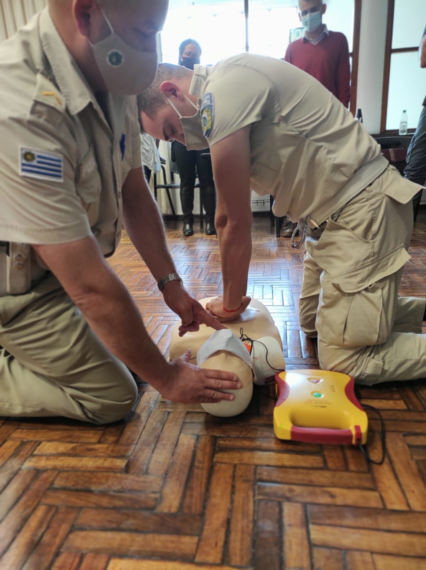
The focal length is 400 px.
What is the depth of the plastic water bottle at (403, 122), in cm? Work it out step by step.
Edges: (404, 109), (402, 135)
True size ≈ 24.9 cm
Size in pixels = √((404 - 402)² + (135 - 109)²) = 26 px
Distance from the camera = focal length × true size / size in pixels = 400 × 24.9 / 26 = 383.1 cm
